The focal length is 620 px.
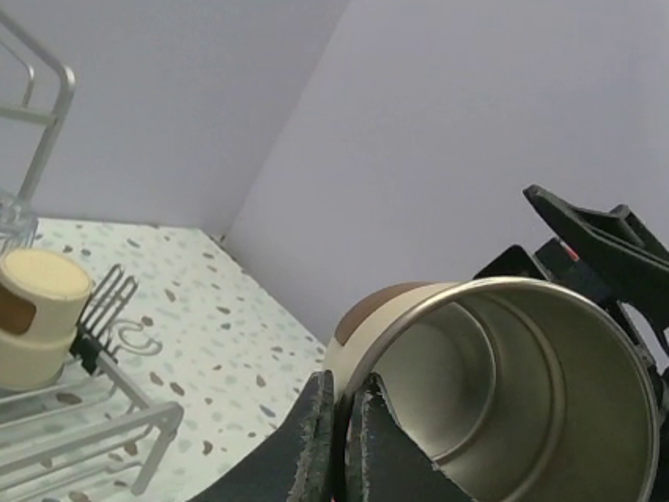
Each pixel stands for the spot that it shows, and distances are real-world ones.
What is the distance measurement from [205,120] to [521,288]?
0.808 metres

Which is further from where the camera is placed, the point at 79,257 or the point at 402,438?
the point at 79,257

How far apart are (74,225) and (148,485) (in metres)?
0.429

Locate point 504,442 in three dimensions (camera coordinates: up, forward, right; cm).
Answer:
(-5.7, 17.4, 5.0)

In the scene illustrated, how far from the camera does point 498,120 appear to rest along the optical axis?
0.811m

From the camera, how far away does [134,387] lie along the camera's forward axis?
0.494m

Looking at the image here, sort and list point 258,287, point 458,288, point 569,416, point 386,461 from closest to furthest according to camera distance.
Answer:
1. point 386,461
2. point 458,288
3. point 569,416
4. point 258,287

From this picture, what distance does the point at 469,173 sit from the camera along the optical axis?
2.724 feet

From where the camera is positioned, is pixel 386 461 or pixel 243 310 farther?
pixel 243 310

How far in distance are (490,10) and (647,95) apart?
0.797 feet

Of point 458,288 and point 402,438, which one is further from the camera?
point 458,288

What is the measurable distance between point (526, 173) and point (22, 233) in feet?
1.890

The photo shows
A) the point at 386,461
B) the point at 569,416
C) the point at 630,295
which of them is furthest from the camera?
the point at 630,295

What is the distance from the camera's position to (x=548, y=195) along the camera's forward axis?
21.7cm

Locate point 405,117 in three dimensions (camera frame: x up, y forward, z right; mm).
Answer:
(192, 891, 103)

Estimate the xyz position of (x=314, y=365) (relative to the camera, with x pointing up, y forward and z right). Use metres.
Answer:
(-0.154, 0.820, -0.027)

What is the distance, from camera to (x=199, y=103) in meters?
0.868

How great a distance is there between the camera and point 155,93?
0.811 metres

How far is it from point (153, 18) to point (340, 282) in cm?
43.4

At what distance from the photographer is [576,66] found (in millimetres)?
755

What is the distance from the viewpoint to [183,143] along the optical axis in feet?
2.928

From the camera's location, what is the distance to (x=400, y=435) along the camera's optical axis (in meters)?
0.103

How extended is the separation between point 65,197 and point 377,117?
43.8 centimetres
